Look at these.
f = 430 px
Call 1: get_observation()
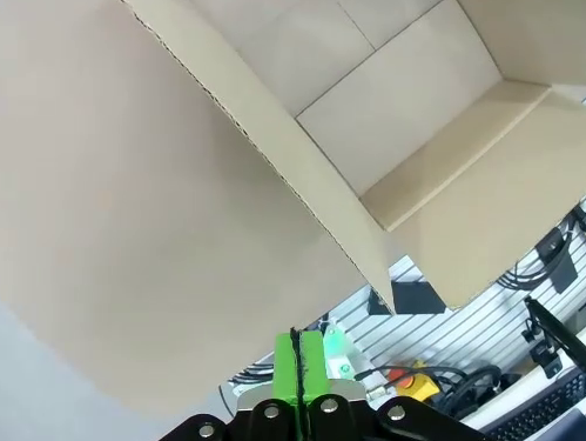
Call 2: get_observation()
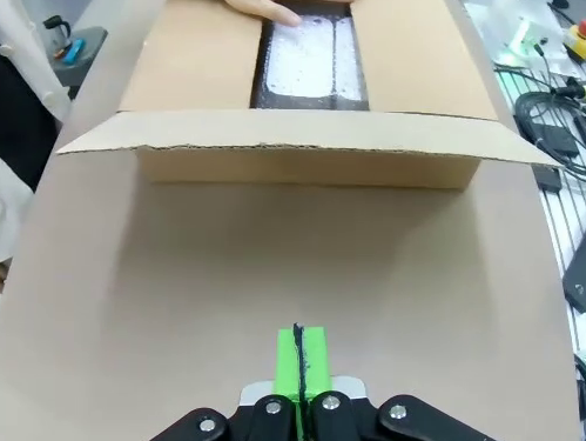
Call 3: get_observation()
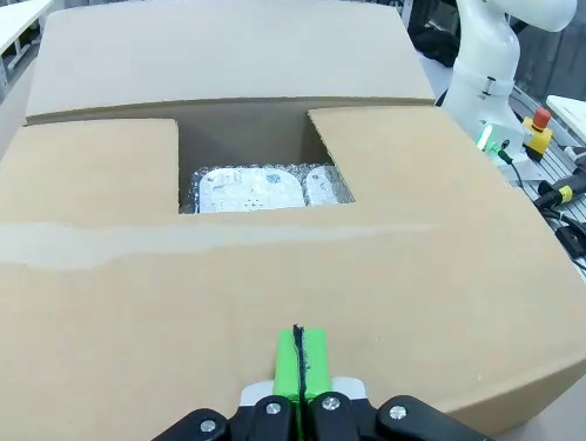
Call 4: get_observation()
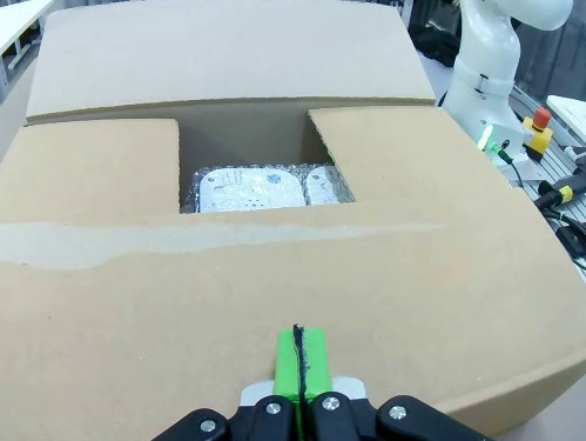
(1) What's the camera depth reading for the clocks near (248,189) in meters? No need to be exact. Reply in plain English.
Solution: The estimated depth of the clocks near (248,189) from the camera is 0.28 m.
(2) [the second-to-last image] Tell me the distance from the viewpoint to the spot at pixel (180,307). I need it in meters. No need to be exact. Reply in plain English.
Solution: The distance between the lens and the spot at pixel (180,307) is 0.16 m.
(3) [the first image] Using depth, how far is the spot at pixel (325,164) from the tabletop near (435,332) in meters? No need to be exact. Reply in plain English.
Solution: A string stretched from the spot at pixel (325,164) to the tabletop near (435,332) would measure 0.52 m.
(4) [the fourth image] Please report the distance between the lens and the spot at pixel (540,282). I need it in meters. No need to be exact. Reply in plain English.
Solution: Relative to the camera, the spot at pixel (540,282) sits at a depth of 0.21 m.
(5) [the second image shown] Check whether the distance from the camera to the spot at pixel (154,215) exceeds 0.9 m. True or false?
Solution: false
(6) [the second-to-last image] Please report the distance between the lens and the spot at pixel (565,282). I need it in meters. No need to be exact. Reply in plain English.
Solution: The spot at pixel (565,282) is at a depth of 0.21 m.
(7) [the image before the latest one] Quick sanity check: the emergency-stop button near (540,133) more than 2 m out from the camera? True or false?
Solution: false
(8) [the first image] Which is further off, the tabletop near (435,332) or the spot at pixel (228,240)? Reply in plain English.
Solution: Between the tabletop near (435,332) and the spot at pixel (228,240), the more distant from the lens is the tabletop near (435,332).
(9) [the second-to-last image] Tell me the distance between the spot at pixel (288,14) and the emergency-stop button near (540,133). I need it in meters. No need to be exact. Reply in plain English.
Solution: The spot at pixel (288,14) and the emergency-stop button near (540,133) are 0.69 m apart.
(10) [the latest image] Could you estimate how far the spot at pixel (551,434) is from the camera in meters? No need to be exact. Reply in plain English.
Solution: The distance between the lens and the spot at pixel (551,434) is 0.24 m.
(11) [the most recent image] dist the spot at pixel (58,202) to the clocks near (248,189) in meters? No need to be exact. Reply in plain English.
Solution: Measured point to point, the spot at pixel (58,202) and the clocks near (248,189) are 0.12 m apart.
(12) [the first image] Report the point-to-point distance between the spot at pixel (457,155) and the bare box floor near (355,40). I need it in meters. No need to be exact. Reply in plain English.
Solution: The distance of the spot at pixel (457,155) from the bare box floor near (355,40) is about 0.17 m.
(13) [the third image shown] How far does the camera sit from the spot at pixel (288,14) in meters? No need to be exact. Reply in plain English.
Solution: The camera is separated from the spot at pixel (288,14) by 0.36 m.
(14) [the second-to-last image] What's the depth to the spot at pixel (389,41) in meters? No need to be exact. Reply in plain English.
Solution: The camera's distance to the spot at pixel (389,41) comes out to 0.37 m.
